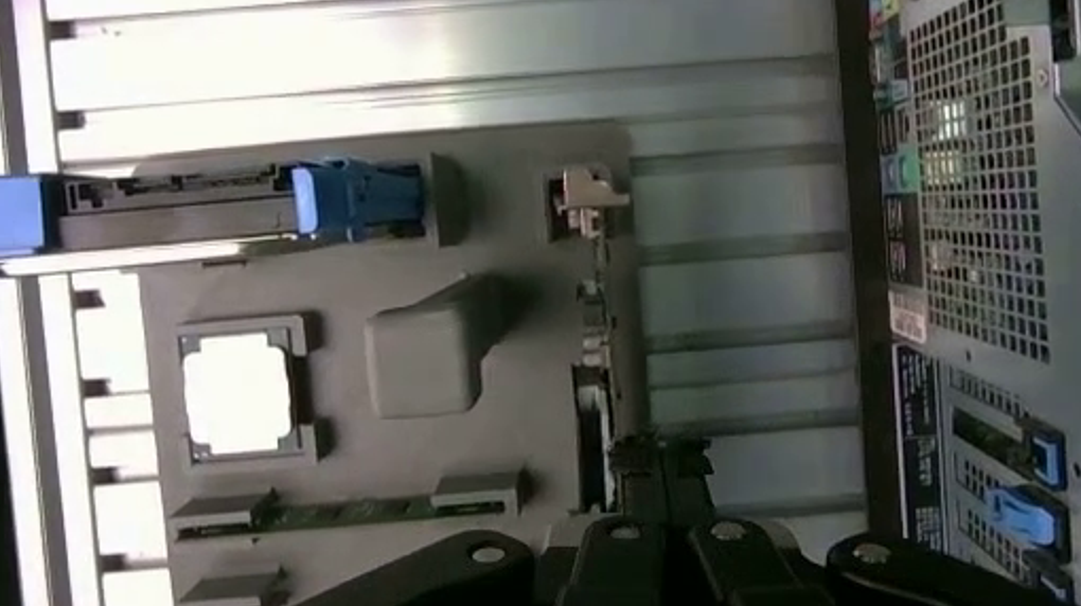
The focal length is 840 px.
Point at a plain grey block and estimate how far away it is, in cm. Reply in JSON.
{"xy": [429, 348], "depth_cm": 22.6}
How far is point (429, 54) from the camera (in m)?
0.369
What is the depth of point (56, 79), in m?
0.367
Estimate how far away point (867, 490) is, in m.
0.361
